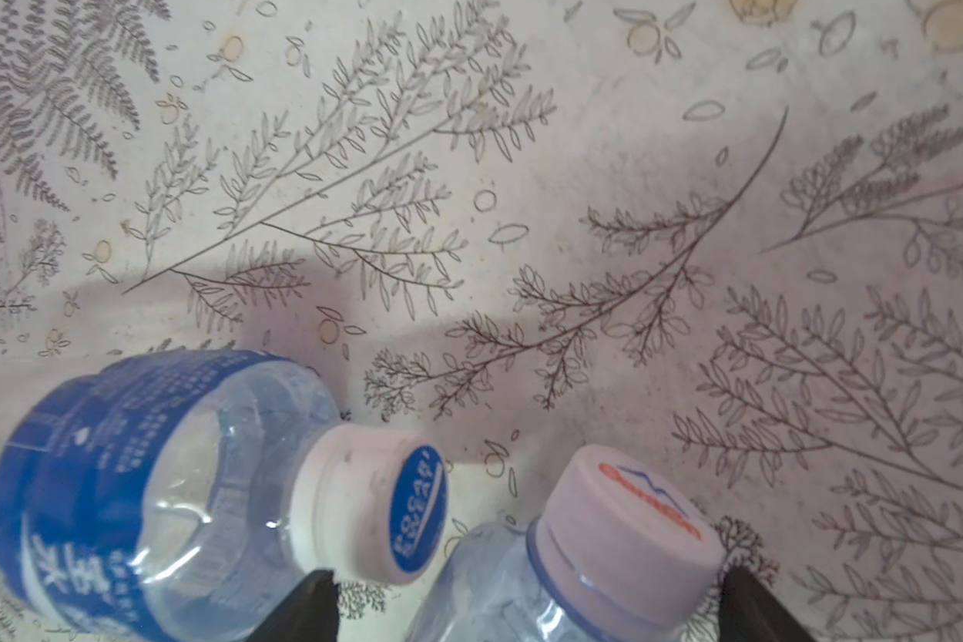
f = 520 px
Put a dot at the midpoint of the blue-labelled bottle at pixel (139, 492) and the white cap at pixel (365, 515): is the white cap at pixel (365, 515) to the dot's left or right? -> right
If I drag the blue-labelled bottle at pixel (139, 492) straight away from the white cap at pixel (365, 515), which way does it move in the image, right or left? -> left
